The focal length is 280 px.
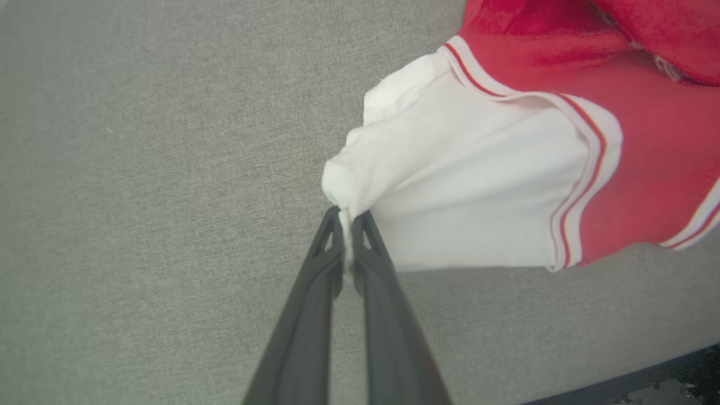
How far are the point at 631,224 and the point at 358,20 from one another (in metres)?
0.20

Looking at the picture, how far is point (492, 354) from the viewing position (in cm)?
16.4

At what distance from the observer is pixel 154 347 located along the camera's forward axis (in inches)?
6.85

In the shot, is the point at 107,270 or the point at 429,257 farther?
the point at 107,270

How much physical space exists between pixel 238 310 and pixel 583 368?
215 mm

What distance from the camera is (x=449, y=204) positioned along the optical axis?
0.383 ft

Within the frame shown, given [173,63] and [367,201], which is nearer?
[367,201]

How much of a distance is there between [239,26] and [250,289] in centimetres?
19.0

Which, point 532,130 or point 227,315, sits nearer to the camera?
point 532,130

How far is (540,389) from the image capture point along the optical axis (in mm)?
161

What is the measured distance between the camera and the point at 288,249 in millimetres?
173

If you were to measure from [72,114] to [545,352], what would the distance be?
0.38 metres

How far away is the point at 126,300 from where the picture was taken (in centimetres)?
17.8

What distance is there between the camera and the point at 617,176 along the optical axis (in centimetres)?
11.8

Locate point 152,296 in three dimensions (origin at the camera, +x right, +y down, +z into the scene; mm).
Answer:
(-135, 67, 177)

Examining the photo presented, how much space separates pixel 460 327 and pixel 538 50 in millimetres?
169

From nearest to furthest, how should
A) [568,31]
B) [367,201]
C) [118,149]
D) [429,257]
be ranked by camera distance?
[367,201] < [429,257] < [568,31] < [118,149]

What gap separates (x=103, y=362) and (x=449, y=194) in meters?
0.25

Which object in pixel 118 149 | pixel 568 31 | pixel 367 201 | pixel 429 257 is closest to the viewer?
pixel 367 201

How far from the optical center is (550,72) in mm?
152

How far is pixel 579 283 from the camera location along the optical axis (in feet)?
0.53

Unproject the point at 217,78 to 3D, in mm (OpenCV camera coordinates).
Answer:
(-101, -83, 196)

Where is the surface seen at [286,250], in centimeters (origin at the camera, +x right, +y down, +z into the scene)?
(-4.5, 3.5, 17.3)
